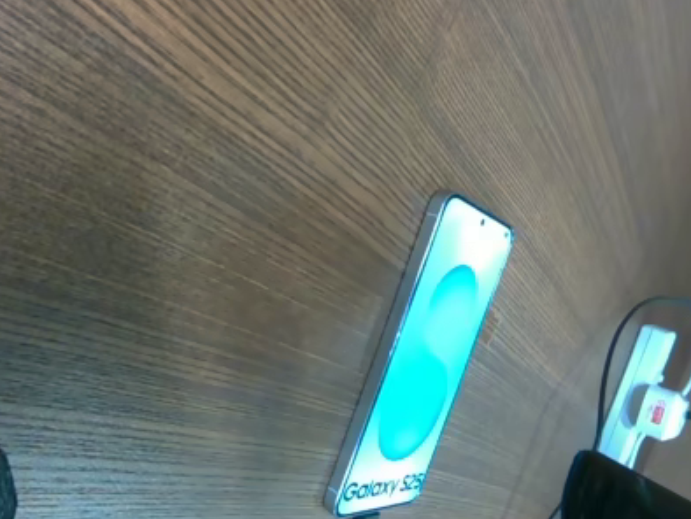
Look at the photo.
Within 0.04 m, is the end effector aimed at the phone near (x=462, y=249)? No.
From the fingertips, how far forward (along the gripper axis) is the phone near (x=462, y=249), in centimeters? Something like 15.7 cm.
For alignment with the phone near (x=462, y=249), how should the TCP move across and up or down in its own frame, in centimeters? Go 7.2 cm right and 2.6 cm down.
